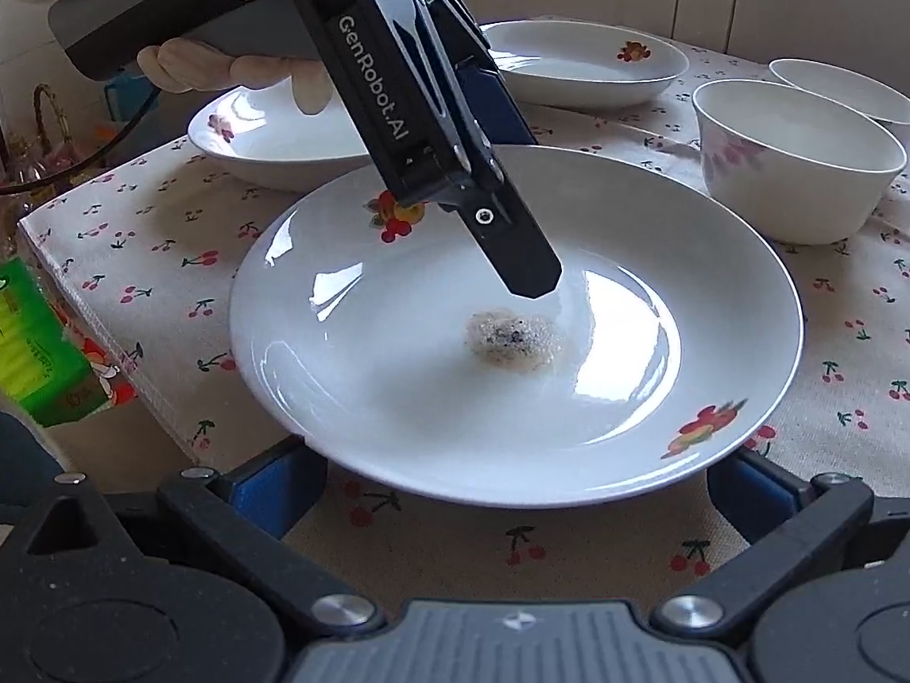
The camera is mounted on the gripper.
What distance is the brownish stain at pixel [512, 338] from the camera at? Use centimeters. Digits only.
18.0
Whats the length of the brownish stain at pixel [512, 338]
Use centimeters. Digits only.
2.8
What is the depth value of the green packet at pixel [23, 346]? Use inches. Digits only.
18.4
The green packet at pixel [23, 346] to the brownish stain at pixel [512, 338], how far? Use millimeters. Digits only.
602
